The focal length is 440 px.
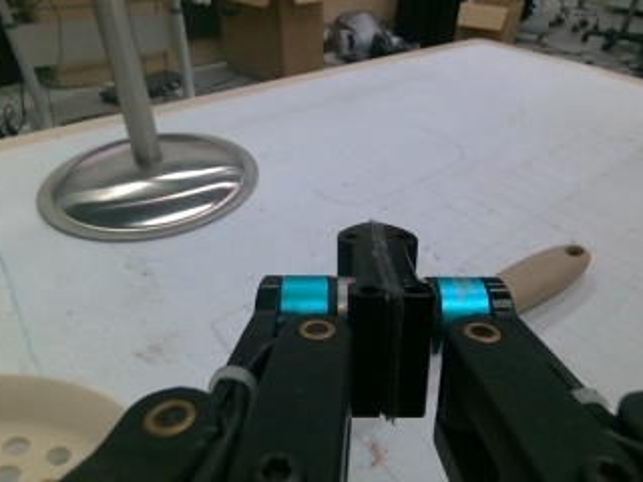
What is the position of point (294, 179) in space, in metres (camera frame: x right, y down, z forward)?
(-0.020, -0.045, 0.322)

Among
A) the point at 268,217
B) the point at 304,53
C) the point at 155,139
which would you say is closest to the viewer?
the point at 268,217

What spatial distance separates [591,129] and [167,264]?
15.70 inches

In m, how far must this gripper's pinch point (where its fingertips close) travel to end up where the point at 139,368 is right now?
0.132

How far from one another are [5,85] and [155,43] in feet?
3.207

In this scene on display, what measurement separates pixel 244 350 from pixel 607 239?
0.915 ft

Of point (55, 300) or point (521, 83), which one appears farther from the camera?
point (521, 83)

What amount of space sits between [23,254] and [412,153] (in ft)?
0.923

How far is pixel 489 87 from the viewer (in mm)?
494

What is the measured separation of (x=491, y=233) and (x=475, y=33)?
8.422 feet

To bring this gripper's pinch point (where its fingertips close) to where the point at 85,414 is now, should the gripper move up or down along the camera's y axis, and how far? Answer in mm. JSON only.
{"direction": "down", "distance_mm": 55}

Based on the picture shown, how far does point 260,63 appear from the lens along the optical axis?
2334mm

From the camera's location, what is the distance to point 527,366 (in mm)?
61

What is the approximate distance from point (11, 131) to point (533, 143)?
2.017 m

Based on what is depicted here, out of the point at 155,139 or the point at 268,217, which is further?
the point at 155,139

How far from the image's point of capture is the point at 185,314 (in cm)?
21.8

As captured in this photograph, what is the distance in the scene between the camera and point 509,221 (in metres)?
0.285

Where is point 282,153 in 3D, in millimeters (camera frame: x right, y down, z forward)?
(-32, -71, 357)

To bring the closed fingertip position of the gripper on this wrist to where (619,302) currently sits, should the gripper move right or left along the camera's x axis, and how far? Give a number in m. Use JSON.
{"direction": "right", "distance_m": 0.147}

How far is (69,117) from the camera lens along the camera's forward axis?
6.449ft

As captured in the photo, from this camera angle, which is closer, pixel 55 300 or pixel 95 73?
pixel 55 300

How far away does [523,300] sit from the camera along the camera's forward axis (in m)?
0.213

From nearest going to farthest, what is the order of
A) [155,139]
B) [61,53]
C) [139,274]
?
[139,274] < [155,139] < [61,53]

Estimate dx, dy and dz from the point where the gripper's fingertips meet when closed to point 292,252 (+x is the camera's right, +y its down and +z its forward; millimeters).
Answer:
(-29, -1, 144)

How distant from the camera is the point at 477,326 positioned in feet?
0.230

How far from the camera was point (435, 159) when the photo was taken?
1.157 ft

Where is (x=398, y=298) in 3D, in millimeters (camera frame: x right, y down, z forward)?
(13, 10, 73)
